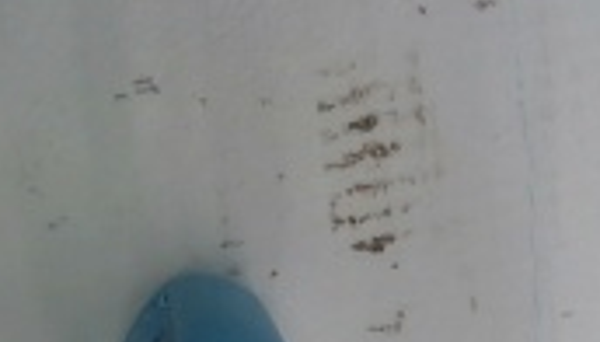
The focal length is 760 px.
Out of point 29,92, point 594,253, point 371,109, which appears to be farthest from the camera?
point 594,253

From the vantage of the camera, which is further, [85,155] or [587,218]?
[587,218]

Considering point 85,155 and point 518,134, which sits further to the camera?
point 518,134

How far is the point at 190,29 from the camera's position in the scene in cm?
27.3

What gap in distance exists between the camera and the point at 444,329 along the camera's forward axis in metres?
0.30

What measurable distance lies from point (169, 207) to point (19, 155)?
57 millimetres

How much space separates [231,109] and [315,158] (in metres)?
0.04

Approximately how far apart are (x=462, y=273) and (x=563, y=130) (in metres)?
0.07

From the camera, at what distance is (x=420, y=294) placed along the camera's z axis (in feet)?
0.97

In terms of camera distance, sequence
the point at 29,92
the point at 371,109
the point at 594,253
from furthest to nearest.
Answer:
the point at 594,253
the point at 371,109
the point at 29,92

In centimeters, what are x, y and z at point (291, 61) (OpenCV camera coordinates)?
(-0.4, -3.9, 28.0)

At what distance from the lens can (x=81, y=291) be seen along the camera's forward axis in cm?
27.2

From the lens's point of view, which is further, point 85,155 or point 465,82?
point 465,82

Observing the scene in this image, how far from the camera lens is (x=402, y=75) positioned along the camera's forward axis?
0.947ft

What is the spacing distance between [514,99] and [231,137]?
0.346 feet

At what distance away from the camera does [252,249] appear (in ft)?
0.93

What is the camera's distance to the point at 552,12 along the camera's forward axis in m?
0.30

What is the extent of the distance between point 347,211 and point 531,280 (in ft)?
0.26

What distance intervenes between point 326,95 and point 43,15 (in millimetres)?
104

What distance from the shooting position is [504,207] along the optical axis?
30.0 centimetres

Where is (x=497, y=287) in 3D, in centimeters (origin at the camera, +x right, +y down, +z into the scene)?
(7.6, 4.6, 30.3)

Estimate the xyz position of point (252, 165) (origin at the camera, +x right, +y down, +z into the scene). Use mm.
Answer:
(-18, -2, 281)

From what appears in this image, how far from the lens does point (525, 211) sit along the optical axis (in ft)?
0.99
